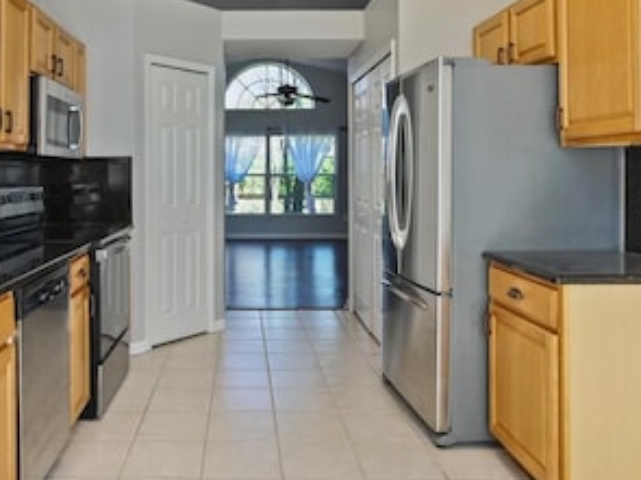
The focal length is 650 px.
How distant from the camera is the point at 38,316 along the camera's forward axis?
2.22m

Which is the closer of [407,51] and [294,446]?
[294,446]

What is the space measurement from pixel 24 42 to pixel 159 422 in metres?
1.95

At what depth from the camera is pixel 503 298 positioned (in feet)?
9.40

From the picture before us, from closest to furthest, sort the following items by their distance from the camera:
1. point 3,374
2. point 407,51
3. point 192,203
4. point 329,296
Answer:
point 3,374, point 407,51, point 192,203, point 329,296

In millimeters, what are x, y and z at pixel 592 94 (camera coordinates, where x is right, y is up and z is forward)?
(1028, 574, 2635)

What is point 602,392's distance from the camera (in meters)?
2.42

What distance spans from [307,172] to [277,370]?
904cm

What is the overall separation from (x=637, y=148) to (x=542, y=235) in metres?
0.52

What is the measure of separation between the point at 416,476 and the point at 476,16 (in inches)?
108

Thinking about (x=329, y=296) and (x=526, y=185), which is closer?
(x=526, y=185)

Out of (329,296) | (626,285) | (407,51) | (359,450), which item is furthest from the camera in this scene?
(329,296)

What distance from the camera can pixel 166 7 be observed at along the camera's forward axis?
4.57 metres

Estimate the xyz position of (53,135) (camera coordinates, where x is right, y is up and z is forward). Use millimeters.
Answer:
(-1416, 551, 3227)

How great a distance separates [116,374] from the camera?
11.4ft

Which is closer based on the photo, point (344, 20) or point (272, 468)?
point (272, 468)

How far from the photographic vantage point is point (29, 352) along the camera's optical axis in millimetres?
2143

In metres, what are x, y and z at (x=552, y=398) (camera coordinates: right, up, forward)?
(0.79, -0.55, 2.47)

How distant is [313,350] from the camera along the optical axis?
15.2 feet

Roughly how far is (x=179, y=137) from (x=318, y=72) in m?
8.37

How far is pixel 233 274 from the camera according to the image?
8.24m

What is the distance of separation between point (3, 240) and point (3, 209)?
0.51 feet

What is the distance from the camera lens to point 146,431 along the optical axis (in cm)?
308
